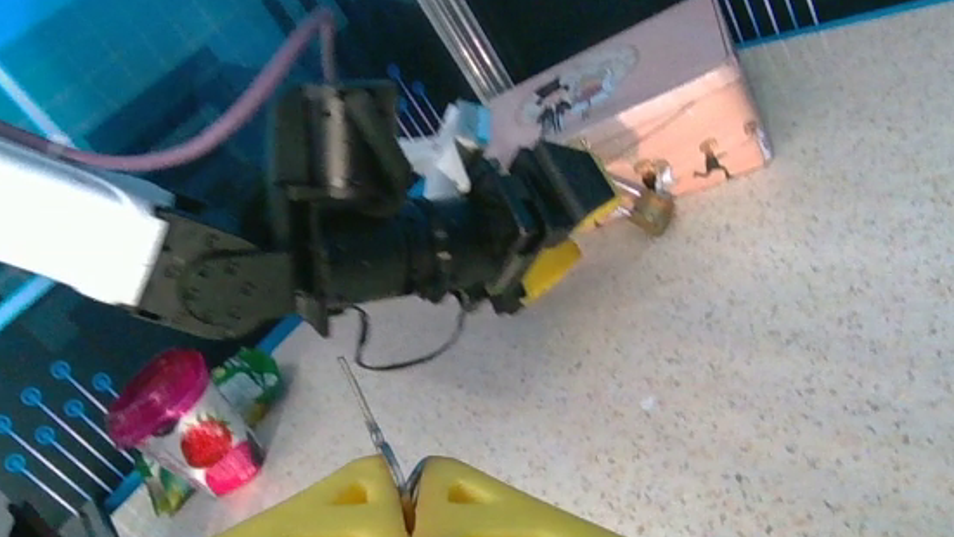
How much length does the pink-lidded strawberry cup have in cm? Roughly is fine. Number only. Answer: 12
How broad is the pink-lidded strawberry cup in cm? Roughly is fine. Number only. Answer: 7
What's the camera depth reading for the pink box in cm? Roughly is fine. Number only. Answer: 48
At what distance from the camera does the pink-lidded strawberry cup appear in cm? Roughly is fine. Number only. Answer: 52
